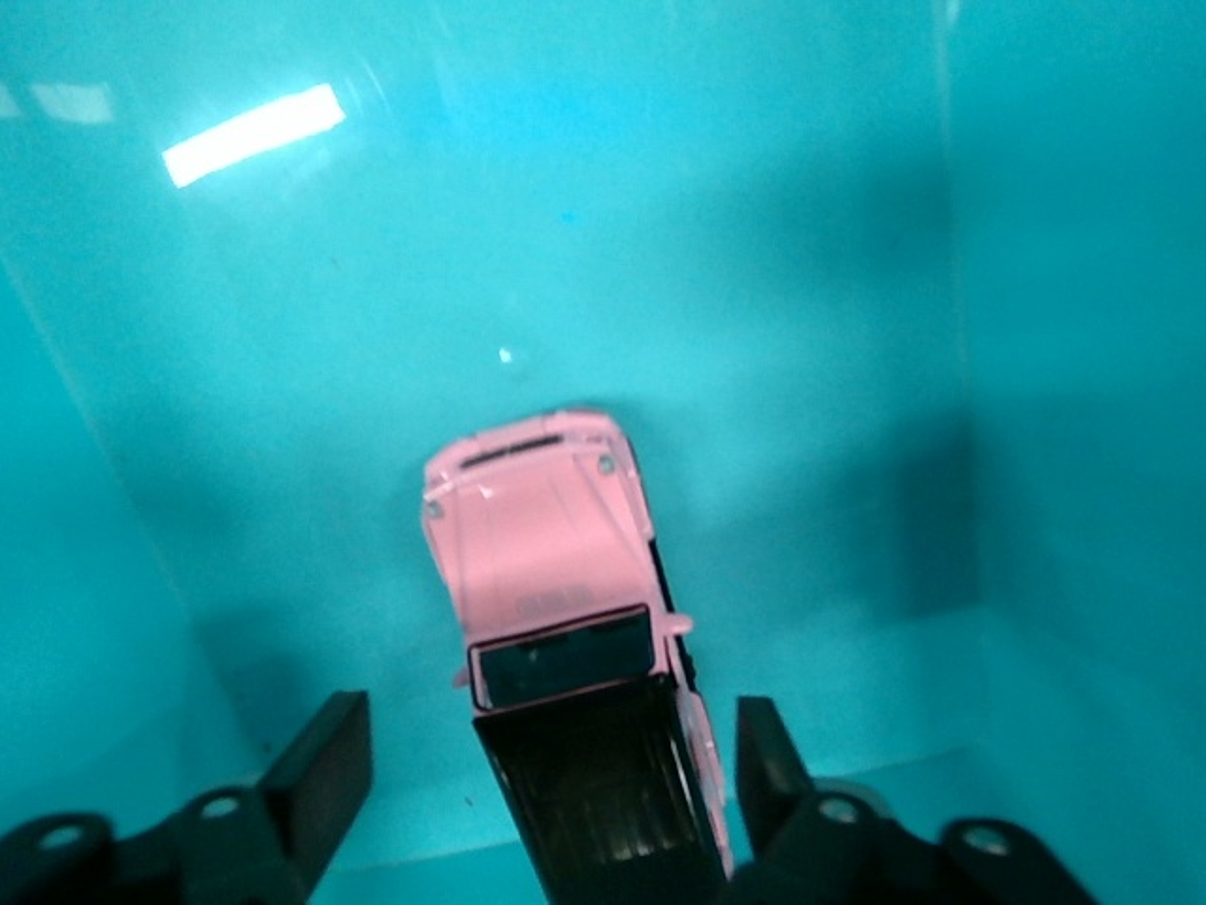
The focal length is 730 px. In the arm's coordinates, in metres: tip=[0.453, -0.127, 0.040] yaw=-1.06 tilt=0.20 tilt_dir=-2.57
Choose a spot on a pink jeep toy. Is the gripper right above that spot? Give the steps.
Pink jeep toy: at (592, 724)
Spot straight below the gripper: (559, 721)
Gap right in the picture ≈ 0.007 m
Gap up in the picture ≈ 0.002 m
Picture right, in the arm's axes = (cos(yaw), sin(yaw)) = (cos(-1.06), sin(-1.06)) = (0.489, -0.872)
Picture up, in the arm's axes = (-sin(yaw), cos(yaw)) = (0.872, 0.489)
Move = gap right × picture right + gap up × picture up = 0.007 × (0.489, -0.872) + 0.002 × (0.872, 0.489) = (0.005, -0.005) m
New position = tip + move = (0.453, -0.127) + (0.005, -0.005) = (0.458, -0.132) m
Length of the move = √(0.005² + (-0.005)²) = 0.007 m
Lined up (within 0.02 m)? 0.007 < 0.02, so yes
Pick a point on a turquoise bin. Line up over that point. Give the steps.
Turquoise bin: at (863, 255)
Spot straight below the gripper: (559, 721)
Gap right in the picture ≈ 0.075 m
Gap up in the picture ≈ 0.099 m
Picture right, in the arm's axes = (cos(yaw), sin(yaw)) = (cos(-1.06), sin(-1.06)) = (0.489, -0.872)
Picture up, in the arm's axes = (-sin(yaw), cos(yaw)) = (0.872, 0.489)
Move = gap right × picture right + gap up × picture up = 0.075 × (0.489, -0.872) + 0.099 × (0.872, 0.489) = (0.123, -0.017) m
New position = tip + move = (0.453, -0.127) + (0.123, -0.017) = (0.576, -0.144) m
Length of the move = √(0.123² + (-0.017)²) = 0.124 m
Lined up before moving (within 0.02 m)? 0.124 ≥ 0.02, so no
